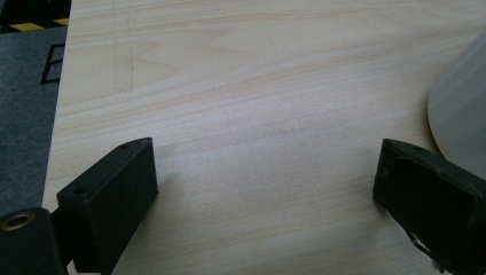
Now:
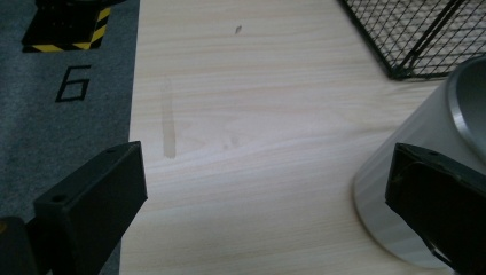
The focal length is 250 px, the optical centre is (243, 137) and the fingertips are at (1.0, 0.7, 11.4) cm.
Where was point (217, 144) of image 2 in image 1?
[198, 69]
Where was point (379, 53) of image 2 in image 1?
out of view
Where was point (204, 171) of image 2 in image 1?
[179, 107]
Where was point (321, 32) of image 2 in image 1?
out of view
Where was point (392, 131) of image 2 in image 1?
[471, 34]
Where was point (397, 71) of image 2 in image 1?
out of view
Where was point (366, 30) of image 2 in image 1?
out of view
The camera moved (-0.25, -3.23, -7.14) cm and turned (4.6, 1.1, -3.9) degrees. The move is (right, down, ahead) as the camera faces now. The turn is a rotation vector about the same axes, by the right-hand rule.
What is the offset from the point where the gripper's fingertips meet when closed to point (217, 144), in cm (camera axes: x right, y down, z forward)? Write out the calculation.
Same point in image 1: (198, 69)
Lens distortion: small
Corrected for the turn = (198, 69) rotated by (-4.6, -1.1, 3.9) degrees = (198, 87)
Disparity in y = 87 − 144 = -57 px
Pixels from centre = 87 − 137 = -50 px
Depth = (focal length × move down − pixels from centre × move ahead) / disparity = (250 × (-3.23) − (-50) × (-7.14)) / (-57) = (-807.5 − 357) / (-57) = -1164.5 / (-57) = 20.4 cm
Right of the camera = (x − centre x) × depth / focal length = (217 − 243) × 20.4 / 250 = -2.1 cm
Down from the camera = (y − centre y) × depth / focal length = (144 − 137) × 20.4 / 250 = 0.6 cm
From the fingertips = (right, down, depth) − fingertips = (-2.1, 0.6, 20.4) − (1.0, 0.7, 11.4) = (-3.1, -0.1, 9.0) cm
Is that point where the fingertips would close? no
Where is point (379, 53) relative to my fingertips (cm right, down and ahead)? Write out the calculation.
Same point in image 1: out of view, so can't triangulate
Estimated depth ≈ 25.9 cm
Right of the camera ≈ 14.3 cm
Down from the camera ≈ -8.9 cm
From the fingertips = (right, down, depth) − fingertips = (14.3, -8.9, 25.9) − (1.0, 0.7, 11.4) = (13.3, -9.6, 14.5) cm
Is that point where the fingertips would close? no
